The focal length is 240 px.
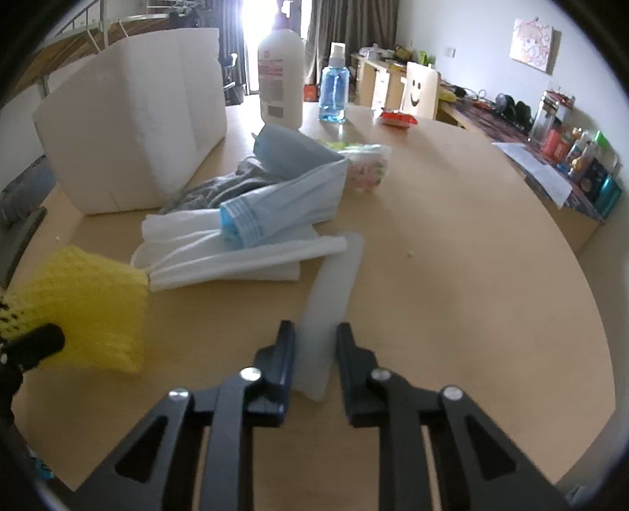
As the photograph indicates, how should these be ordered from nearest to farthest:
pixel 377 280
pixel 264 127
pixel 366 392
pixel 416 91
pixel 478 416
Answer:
pixel 478 416, pixel 366 392, pixel 377 280, pixel 264 127, pixel 416 91

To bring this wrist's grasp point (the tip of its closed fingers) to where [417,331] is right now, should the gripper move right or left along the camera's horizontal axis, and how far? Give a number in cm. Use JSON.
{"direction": "right", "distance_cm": 5.9}

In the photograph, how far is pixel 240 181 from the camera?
0.173m

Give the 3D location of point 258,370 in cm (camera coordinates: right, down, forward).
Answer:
(-2.1, 3.7, 8.0)

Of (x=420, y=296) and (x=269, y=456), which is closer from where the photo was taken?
(x=269, y=456)

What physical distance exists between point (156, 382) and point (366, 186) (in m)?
0.211

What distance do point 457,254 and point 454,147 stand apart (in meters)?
0.248

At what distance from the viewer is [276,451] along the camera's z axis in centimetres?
9.0

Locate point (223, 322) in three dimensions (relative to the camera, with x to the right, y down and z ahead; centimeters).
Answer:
(-5.3, 3.1, 12.8)

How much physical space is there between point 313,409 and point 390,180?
0.684 ft

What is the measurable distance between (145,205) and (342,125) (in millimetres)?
275

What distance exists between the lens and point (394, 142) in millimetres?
280

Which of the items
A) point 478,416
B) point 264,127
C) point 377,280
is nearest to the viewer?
point 478,416

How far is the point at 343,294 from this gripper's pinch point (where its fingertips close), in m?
0.027

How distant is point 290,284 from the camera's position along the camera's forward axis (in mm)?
145

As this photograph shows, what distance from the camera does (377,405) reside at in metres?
0.067

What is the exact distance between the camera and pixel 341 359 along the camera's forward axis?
3.63 inches

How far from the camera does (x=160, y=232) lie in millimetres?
120

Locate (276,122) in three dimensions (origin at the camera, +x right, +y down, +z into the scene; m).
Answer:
(-0.050, -0.188, 0.268)

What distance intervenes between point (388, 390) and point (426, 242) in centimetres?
13.5

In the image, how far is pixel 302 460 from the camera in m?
0.088

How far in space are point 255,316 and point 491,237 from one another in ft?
0.700

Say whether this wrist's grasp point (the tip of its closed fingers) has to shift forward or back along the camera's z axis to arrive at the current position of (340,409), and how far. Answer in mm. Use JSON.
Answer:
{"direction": "back", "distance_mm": 25}

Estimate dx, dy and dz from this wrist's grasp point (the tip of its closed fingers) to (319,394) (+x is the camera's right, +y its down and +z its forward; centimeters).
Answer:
(0.1, 2.5, -2.2)

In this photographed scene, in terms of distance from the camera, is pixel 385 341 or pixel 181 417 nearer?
pixel 181 417

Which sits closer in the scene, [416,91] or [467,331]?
[467,331]

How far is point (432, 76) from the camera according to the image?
518 mm
